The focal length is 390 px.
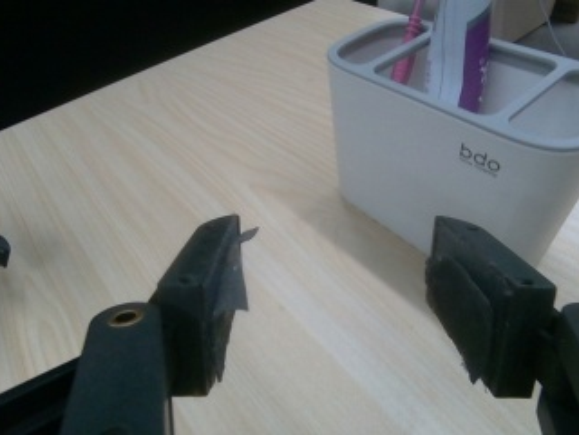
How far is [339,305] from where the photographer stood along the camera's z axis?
0.801 ft

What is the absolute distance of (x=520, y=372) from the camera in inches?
2.77

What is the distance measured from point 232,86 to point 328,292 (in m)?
0.293

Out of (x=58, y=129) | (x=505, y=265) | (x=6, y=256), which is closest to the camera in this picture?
(x=505, y=265)

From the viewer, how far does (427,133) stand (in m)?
0.195

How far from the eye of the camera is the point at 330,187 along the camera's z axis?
0.316m

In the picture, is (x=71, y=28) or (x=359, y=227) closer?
(x=359, y=227)

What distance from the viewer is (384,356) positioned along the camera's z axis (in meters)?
0.218

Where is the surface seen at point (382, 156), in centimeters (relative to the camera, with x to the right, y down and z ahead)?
(5.6, -3.6, 23.3)

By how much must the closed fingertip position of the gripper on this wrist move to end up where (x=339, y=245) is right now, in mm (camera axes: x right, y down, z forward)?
(23, 13, 163)

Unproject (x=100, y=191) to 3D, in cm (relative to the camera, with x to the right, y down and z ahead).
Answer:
(-16.5, -2.3, 34.7)

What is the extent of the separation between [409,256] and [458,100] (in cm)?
10.3

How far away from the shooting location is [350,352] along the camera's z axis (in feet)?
0.730

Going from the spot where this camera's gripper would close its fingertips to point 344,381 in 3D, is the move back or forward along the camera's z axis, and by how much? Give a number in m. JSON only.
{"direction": "forward", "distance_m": 0.100}

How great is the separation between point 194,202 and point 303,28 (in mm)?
340

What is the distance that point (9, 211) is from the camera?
13.53 inches

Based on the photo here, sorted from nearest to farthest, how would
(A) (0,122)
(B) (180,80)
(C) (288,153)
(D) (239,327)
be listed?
(D) (239,327) → (C) (288,153) → (B) (180,80) → (A) (0,122)

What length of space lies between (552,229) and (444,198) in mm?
54

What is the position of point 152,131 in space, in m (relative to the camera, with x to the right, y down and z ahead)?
(-0.139, -0.088, 0.403)

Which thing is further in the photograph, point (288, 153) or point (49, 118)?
point (49, 118)

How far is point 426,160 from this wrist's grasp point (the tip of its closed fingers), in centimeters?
11.8

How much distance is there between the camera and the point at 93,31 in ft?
1.829

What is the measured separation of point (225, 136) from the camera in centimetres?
38.2

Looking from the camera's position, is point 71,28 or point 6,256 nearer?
point 6,256

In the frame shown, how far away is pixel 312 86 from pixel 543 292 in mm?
395

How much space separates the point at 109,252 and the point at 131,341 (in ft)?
0.855

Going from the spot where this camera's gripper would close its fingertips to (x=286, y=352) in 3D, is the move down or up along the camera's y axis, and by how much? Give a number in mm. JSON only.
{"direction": "down", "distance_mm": 71}
